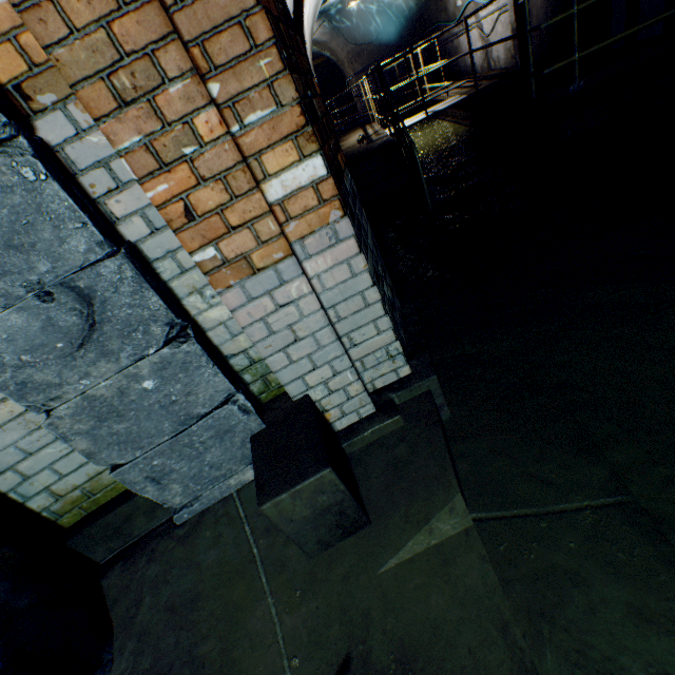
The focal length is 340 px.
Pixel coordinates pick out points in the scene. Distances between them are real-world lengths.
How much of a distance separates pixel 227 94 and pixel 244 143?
0.16 meters

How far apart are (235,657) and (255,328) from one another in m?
1.41

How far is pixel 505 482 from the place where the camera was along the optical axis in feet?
5.74

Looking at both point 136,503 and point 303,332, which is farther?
point 136,503

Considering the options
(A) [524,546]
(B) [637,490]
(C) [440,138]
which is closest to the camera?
(A) [524,546]

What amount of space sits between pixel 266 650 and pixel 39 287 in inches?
65.6

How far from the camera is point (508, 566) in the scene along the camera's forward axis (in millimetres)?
1458

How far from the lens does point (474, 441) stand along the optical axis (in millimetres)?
1980

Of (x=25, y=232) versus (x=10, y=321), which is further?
(x=10, y=321)

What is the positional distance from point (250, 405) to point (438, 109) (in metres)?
8.58

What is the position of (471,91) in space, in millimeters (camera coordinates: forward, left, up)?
(7531, -3001, 5495)

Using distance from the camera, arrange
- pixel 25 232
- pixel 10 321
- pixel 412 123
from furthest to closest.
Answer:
1. pixel 412 123
2. pixel 10 321
3. pixel 25 232

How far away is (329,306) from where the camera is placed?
1.72 metres

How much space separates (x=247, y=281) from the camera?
4.60 ft

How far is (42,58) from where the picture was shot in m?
1.04

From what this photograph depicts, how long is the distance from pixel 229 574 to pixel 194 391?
91cm

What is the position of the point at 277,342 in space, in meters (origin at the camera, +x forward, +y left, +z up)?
(1.57, 0.28, -0.02)

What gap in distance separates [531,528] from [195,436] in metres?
1.61

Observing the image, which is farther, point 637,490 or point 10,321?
point 637,490

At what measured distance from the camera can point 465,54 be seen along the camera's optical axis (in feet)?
21.5

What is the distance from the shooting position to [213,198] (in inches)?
48.6

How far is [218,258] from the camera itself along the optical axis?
133cm

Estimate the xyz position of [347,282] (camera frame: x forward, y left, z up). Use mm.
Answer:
(1678, -50, 275)
